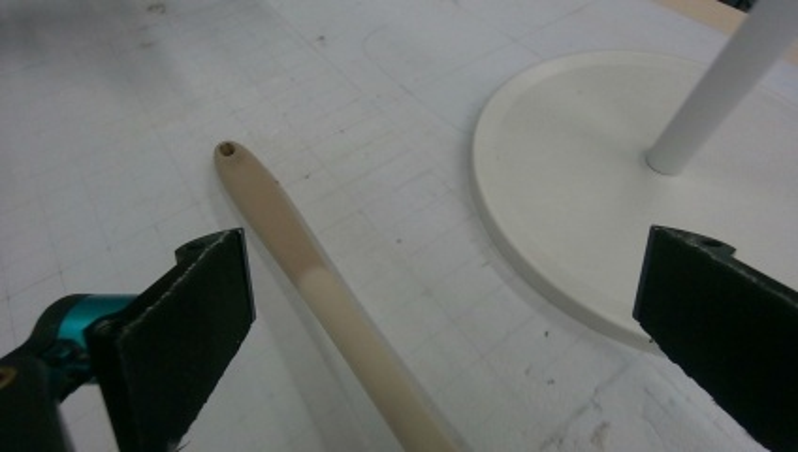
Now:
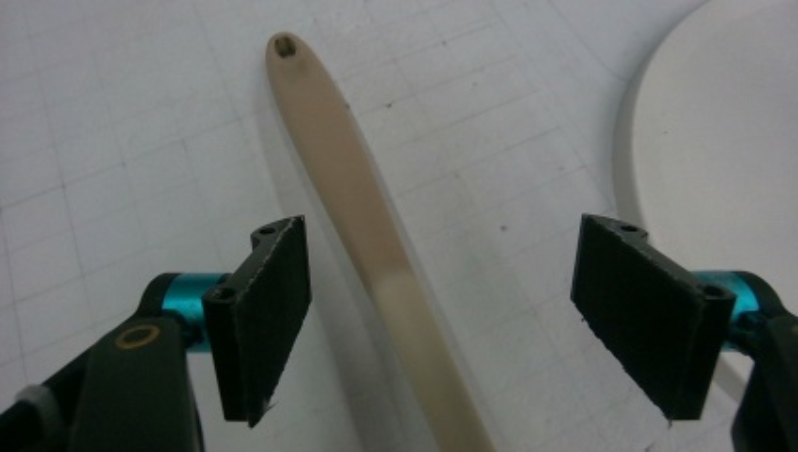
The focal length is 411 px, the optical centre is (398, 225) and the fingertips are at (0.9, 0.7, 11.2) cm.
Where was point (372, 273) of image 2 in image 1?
[297, 272]
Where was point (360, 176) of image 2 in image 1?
[288, 221]
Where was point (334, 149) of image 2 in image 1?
[267, 208]
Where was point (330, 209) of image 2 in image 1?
[270, 249]
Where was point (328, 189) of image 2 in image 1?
[266, 234]
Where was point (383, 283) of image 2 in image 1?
[305, 278]
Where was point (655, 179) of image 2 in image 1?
[495, 188]
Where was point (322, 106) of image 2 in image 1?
[257, 182]
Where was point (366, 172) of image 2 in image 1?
[292, 219]
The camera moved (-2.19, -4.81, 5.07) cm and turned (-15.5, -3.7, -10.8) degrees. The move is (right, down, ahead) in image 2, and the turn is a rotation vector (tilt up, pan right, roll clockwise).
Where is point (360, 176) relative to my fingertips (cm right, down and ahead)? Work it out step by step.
In image 1: (288, 221)
Lens distortion: small
Without the rotation = (288, 221) rotated by (15.5, 3.7, 10.8) degrees = (325, 89)
Parallax in y = 89 - 176 = -87 px
Pixels from centre = 89 - 225 = -136 px
Depth = (focal length * move down - pixels from centre * move ahead) / parallax = (411 * (-4.81) - (-136) * 5.07) / (-87) = (-1976.91 - (-689.52)) / (-87) = -1287.39 / (-87) = 14.8 cm
Right of the camera = (x - centre x) * depth / focal length = (360 - 398) * 14.8 / 411 = -1.4 cm
Down from the camera = (y - centre y) * depth / focal length = (176 - 225) * 14.8 / 411 = -1.8 cm
From the fingertips = (right, down, depth) - fingertips = (-1.4, -1.8, 14.8) - (0.9, 0.7, 11.2) = (-2.3, -2.5, 3.6) cm
Between the fingers? no
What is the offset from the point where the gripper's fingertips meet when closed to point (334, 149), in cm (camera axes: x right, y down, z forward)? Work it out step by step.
In image 1: (267, 208)
Lens distortion: small
Without the rotation = (267, 208) rotated by (15.5, 3.7, 10.8) degrees = (306, 71)
Parallax in y = 71 - 149 = -78 px
Pixels from centre = 71 - 225 = -154 px
Depth = (focal length * move down - pixels from centre * move ahead) / parallax = (411 * (-4.81) - (-154) * 5.07) / (-78) = (-1976.91 - (-780.78)) / (-78) = -1196.13 / (-78) = 15.3 cm
Right of the camera = (x - centre x) * depth / focal length = (334 - 398) * 15.3 / 411 = -2.4 cm
Down from the camera = (y - centre y) * depth / focal length = (149 - 225) * 15.3 / 411 = -2.8 cm
From the fingertips = (right, down, depth) - fingertips = (-2.4, -2.8, 15.3) - (0.9, 0.7, 11.2) = (-3.3, -3.5, 4.1) cm
Between the fingers? no
